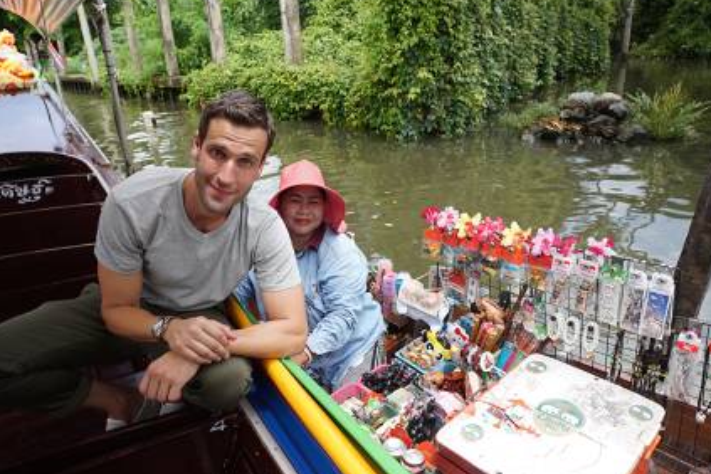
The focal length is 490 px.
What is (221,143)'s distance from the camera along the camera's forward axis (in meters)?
1.76

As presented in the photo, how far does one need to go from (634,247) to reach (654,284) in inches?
139

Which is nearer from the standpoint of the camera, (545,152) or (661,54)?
(545,152)

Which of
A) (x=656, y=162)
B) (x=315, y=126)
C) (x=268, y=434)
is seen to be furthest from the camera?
(x=315, y=126)

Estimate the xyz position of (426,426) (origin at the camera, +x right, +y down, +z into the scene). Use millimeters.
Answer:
(336, 906, 2373)

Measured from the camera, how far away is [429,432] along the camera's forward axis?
7.72 ft

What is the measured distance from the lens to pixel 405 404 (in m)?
2.61

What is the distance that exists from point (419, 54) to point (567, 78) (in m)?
11.1

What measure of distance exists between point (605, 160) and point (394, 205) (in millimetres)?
4214

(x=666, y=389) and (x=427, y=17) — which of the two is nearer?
(x=666, y=389)

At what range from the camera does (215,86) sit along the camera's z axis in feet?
47.7

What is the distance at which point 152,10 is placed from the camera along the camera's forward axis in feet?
95.4

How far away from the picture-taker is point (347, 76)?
37.0 feet

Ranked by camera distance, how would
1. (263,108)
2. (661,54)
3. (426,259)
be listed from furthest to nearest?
(661,54)
(426,259)
(263,108)

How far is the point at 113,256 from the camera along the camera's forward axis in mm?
1780

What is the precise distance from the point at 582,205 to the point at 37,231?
6486mm

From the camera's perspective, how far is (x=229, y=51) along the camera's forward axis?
54.9 feet

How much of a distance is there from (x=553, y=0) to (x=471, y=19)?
23.4 ft

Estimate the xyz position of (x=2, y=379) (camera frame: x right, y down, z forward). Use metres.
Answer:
(-1.38, 0.55, 1.87)

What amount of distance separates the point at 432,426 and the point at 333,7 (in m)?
14.7

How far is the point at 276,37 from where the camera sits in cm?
1597

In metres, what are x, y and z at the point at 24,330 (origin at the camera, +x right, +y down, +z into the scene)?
(-1.34, 0.38, 1.93)

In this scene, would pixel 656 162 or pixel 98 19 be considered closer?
pixel 98 19
